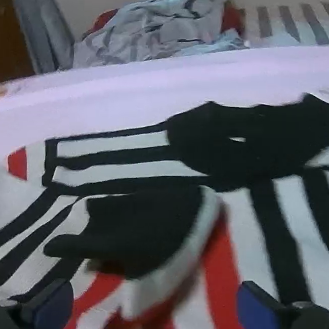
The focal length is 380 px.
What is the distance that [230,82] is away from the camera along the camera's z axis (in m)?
0.40

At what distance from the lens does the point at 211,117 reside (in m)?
0.34

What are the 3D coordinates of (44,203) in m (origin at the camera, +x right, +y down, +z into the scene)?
(-0.099, 0.031, 0.300)

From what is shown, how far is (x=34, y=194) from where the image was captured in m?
0.31

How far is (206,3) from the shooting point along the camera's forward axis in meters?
1.32

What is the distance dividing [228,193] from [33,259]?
0.14m

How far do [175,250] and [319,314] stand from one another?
134mm

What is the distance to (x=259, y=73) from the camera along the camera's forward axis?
1.317 ft

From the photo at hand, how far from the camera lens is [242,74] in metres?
0.41

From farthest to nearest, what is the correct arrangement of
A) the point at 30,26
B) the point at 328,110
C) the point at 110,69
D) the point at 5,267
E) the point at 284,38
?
1. the point at 30,26
2. the point at 284,38
3. the point at 110,69
4. the point at 328,110
5. the point at 5,267

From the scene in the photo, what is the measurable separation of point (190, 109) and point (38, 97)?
24.7 centimetres

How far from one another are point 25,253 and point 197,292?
0.439ft

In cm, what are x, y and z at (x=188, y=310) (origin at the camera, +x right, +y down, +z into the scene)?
(1.2, 7.6, 18.6)

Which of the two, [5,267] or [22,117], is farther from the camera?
[22,117]

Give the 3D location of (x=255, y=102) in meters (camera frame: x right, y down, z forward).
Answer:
(0.087, -0.060, 0.352)

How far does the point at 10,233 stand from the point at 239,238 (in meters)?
0.18

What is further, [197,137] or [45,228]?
[197,137]

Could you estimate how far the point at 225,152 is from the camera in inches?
11.72

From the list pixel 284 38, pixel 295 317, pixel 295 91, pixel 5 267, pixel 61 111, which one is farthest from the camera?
pixel 284 38

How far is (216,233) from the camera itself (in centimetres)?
22.1

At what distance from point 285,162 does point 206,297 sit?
12.9 centimetres

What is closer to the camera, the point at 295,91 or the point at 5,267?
the point at 5,267

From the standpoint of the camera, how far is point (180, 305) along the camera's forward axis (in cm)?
18.8
